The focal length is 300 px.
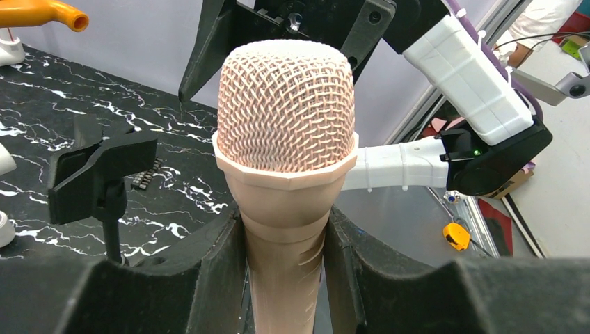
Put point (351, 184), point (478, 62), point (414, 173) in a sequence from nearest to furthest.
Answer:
point (478, 62)
point (414, 173)
point (351, 184)

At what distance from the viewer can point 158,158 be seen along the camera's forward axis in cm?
56.0

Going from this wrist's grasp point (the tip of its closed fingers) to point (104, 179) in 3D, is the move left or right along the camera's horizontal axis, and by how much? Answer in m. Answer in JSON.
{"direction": "left", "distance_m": 0.106}

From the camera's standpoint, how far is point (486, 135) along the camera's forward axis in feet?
1.184

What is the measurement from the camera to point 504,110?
0.340 meters

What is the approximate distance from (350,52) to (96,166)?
7.01 inches

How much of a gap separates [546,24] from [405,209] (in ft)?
2.884

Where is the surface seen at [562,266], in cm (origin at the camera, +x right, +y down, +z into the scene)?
(3.1, 1.1, 3.4)

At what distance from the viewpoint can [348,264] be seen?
7.7cm

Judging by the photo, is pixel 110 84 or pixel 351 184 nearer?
pixel 351 184

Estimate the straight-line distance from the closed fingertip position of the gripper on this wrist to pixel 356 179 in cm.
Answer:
32.4

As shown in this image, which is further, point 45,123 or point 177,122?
point 177,122

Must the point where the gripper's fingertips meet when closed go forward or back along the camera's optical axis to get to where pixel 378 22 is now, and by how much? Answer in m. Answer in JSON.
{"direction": "forward", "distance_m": 0.054}

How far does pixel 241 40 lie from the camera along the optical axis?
0.843 feet

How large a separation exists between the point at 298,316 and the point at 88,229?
0.426 meters

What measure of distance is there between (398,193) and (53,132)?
73.0 centimetres

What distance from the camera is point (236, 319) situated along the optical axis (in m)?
0.103

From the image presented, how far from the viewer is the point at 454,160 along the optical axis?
0.395 metres

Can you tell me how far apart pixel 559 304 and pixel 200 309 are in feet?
0.191

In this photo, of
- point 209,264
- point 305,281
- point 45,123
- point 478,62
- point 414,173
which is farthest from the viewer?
point 45,123

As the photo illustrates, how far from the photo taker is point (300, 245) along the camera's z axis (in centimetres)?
10.9

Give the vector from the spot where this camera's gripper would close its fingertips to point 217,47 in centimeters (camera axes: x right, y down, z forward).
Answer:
(-5.4, -11.4, 8.6)

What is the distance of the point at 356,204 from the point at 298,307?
55.1 centimetres

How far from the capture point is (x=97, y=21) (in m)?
0.625

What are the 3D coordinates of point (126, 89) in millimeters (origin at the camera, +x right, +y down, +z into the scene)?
(-358, -177, 658)

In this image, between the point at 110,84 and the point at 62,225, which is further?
the point at 110,84

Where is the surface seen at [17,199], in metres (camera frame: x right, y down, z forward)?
(-0.396, 0.043, 0.432)
